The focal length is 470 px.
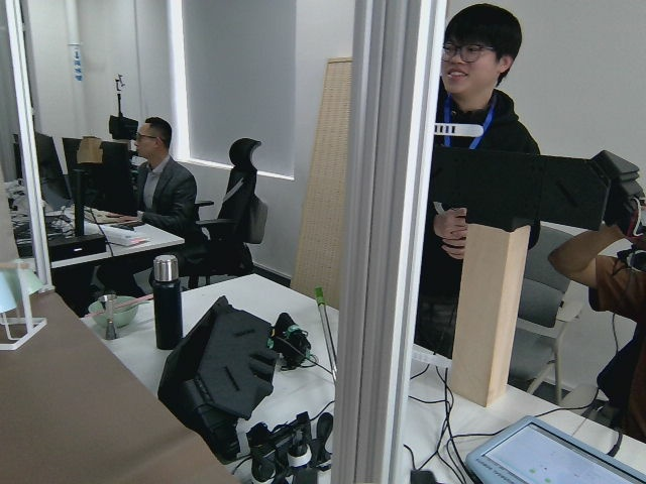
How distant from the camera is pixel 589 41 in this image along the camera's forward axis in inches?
79.80

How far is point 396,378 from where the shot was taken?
1.250 feet

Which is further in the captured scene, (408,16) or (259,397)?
(259,397)

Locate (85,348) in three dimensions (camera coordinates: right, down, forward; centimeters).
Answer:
(-51.7, 23.4, 101.0)

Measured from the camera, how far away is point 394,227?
350mm

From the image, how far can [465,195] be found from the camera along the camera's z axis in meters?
0.969

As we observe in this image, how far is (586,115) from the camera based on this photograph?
6.858ft

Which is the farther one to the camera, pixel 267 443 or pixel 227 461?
pixel 227 461

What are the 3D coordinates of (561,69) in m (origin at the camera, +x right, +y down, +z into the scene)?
(1.084, -0.784, 2.127)

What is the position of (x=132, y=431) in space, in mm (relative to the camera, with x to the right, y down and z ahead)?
(-311, 310, 758)

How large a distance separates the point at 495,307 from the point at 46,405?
2.827 ft

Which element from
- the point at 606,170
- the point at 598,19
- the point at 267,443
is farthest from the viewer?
the point at 598,19

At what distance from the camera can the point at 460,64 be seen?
3.782ft

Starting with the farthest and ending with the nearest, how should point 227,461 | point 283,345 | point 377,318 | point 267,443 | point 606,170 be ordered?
point 283,345 > point 227,461 > point 606,170 > point 267,443 > point 377,318

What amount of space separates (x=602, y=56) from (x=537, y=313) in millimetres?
1143

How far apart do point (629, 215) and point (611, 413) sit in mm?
730

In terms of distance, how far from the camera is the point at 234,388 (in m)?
0.858

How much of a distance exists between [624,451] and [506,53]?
910 millimetres

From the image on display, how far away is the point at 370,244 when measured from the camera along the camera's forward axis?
36.9 cm

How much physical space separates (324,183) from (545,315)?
1449 mm

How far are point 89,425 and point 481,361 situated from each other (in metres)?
0.764

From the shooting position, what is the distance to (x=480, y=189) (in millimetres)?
937
